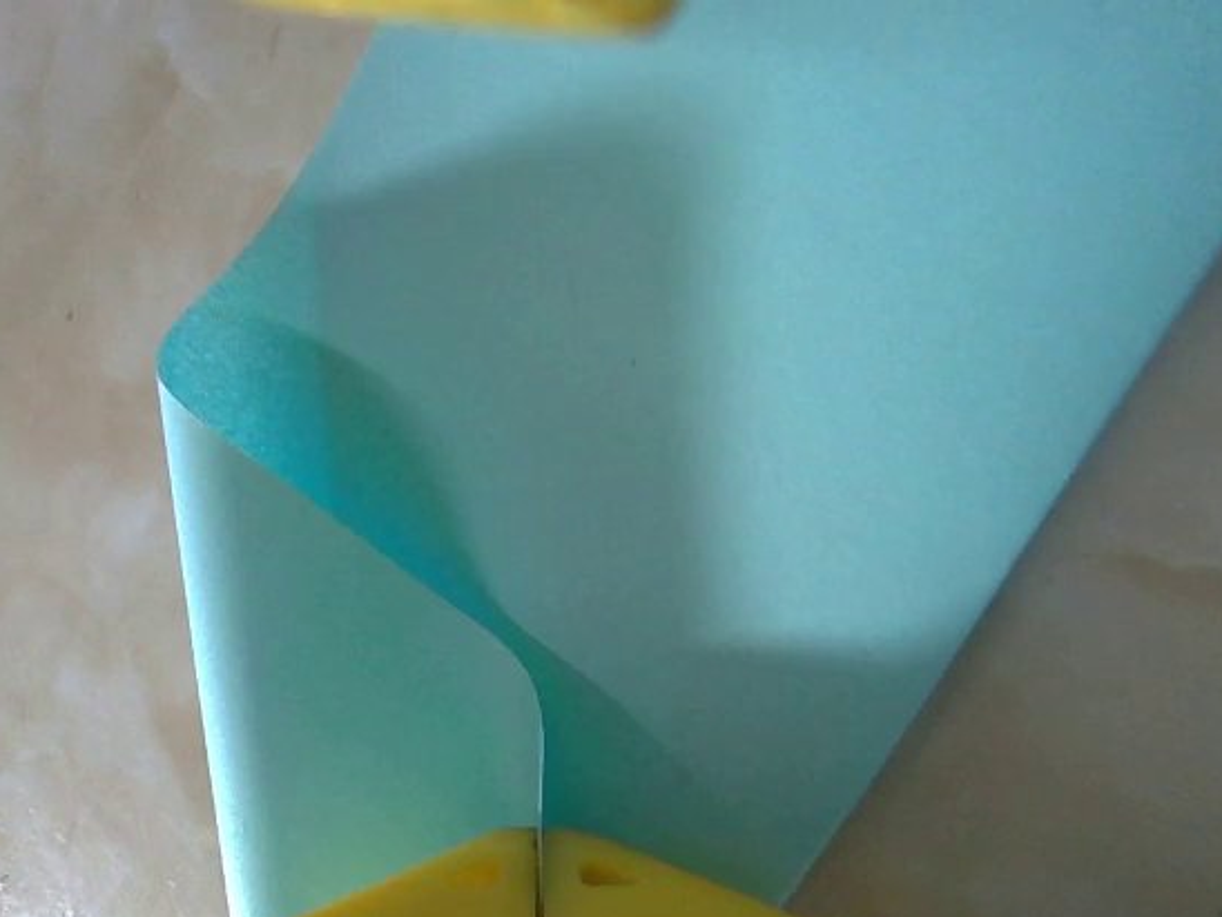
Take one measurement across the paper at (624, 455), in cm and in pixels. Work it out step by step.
True span ≈ 10.9 cm
Endpoints: (178, 486), (1101, 424)
Apparent span = sqrt((1101 - 178)^2 + (486 - 424)^2) = 925 px
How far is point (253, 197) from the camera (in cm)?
12.1
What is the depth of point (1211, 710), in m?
0.072
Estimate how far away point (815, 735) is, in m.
0.085
